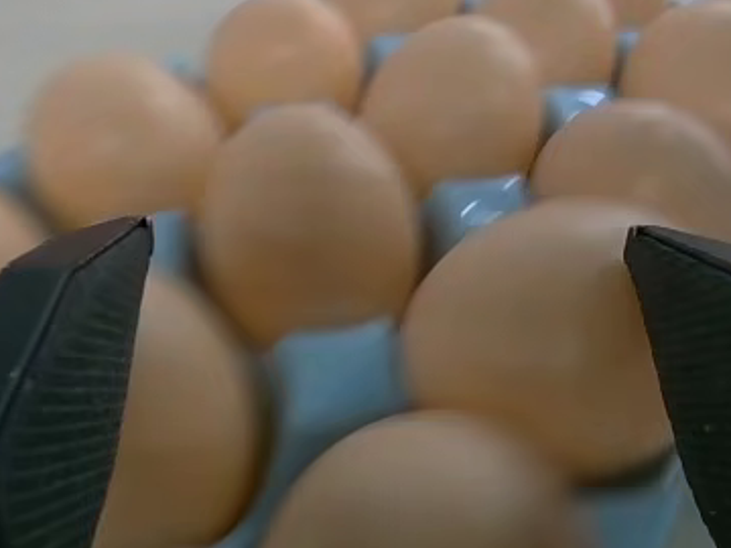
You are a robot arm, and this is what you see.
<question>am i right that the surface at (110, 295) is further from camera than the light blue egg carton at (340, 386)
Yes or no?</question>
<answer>No.</answer>
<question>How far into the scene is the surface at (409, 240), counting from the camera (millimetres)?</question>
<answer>About 131mm from the camera.</answer>
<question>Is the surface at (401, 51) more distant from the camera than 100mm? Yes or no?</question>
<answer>Yes.</answer>
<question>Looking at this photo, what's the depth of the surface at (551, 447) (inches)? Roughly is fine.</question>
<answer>The surface at (551, 447) sits about 4in away.</answer>
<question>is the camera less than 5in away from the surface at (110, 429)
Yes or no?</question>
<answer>Yes.</answer>
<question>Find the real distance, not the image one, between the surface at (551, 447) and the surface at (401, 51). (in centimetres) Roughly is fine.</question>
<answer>Best guess: 10cm.</answer>
